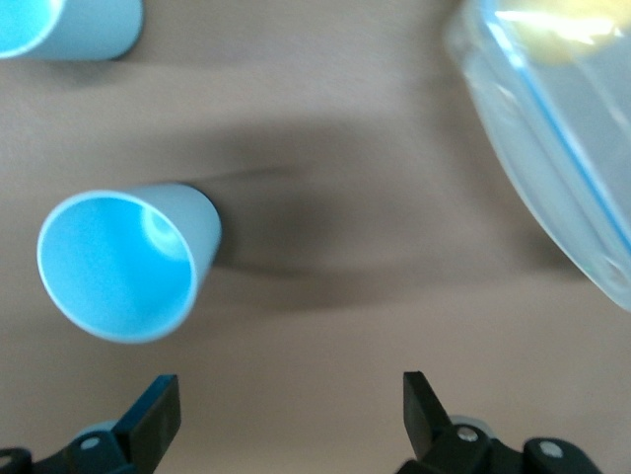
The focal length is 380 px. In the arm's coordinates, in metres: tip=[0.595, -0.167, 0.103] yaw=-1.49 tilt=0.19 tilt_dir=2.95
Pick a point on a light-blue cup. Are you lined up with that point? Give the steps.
Light-blue cup: at (125, 257)
Going straight down, the gripper lands at: (309, 275)
Offset right in the image ≈ -0.114 m
Offset up in the image ≈ 0.024 m
Image right, in the arm's axes = (cos(yaw), sin(yaw)) = (cos(-1.49), sin(-1.49)) = (0.081, -0.997)
Image up, in the arm's axes = (-sin(yaw), cos(yaw)) = (0.997, 0.081)
Move = offset right · image right + offset up · image up = -0.114 · (0.081, -0.997) + 0.024 · (0.997, 0.081) = (0.015, 0.116) m
Goal = tip + move = (0.595, -0.167) + (0.015, 0.116) = (0.610, -0.051) m
Distance to move = √(0.015² + 0.116²) = 0.117 m
Lined up (within 0.02 m)? 0.117 ≥ 0.02, so no
